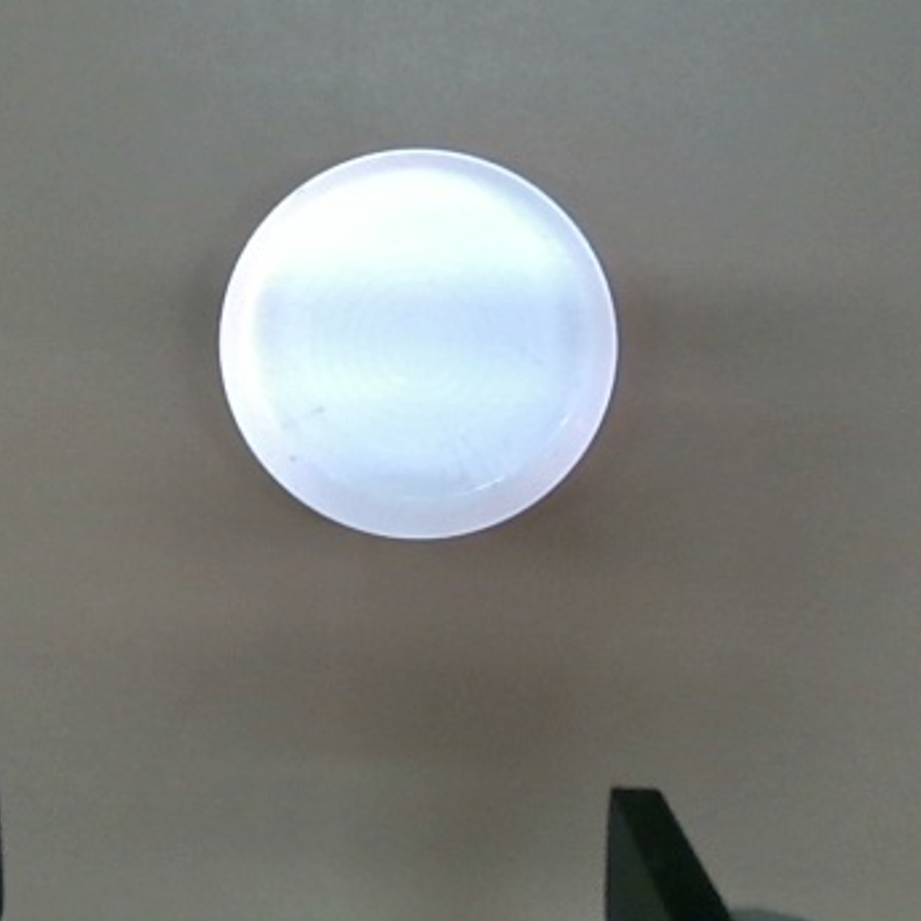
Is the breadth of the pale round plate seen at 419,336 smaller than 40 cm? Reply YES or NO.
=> YES.
